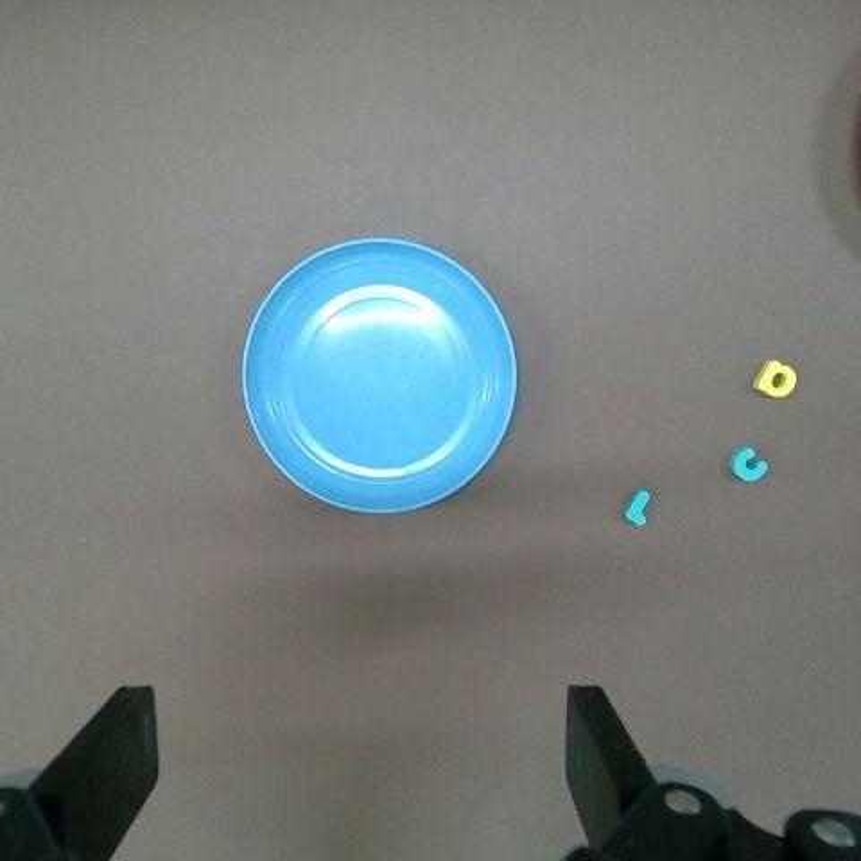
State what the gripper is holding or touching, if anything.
Nothing
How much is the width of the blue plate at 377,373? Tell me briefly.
About 19.9 cm, judging by the image.
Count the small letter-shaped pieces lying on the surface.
There are three small letter-shaped pieces.
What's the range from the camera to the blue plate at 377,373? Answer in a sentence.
Its depth is about 52.1 cm.
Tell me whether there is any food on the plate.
No, it's empty
